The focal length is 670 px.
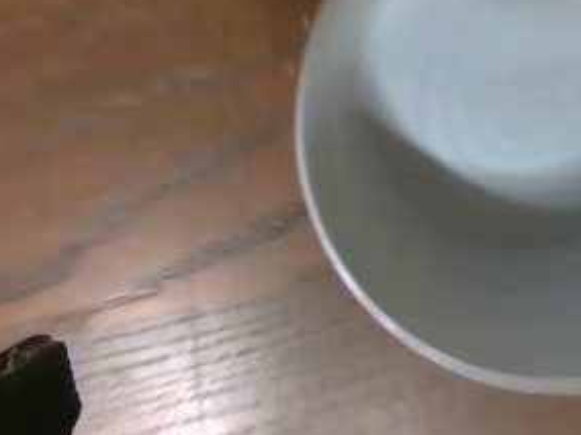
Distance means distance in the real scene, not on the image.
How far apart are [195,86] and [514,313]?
0.331 feet

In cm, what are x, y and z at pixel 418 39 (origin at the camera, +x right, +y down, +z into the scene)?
(3.4, -4.7, 16.8)

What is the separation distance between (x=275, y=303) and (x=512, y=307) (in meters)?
0.066

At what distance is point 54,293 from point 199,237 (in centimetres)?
4.5

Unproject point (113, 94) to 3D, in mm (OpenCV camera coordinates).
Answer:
(-46, -33, 179)

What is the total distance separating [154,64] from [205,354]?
8.5cm

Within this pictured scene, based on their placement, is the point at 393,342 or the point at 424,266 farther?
the point at 393,342

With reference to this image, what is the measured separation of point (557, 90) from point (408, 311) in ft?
0.242

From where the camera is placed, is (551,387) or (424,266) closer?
(551,387)

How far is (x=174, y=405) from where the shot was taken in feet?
0.677

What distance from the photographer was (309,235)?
0.188m

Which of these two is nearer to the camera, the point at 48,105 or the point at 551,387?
the point at 551,387

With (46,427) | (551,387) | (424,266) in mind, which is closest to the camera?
(46,427)

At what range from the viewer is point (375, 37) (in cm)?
16.9

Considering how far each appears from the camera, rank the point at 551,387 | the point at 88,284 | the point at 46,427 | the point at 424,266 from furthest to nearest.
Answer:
the point at 88,284 → the point at 424,266 → the point at 551,387 → the point at 46,427

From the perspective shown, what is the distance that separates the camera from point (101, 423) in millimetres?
209

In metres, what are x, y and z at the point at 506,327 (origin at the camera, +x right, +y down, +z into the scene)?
(0.052, 0.027, 0.160)

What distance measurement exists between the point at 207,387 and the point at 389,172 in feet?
0.275

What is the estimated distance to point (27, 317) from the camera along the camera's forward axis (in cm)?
20.0

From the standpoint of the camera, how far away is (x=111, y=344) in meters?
0.201

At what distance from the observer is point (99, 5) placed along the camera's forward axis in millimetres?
172

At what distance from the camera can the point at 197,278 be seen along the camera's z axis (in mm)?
193

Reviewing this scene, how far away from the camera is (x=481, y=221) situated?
184 mm
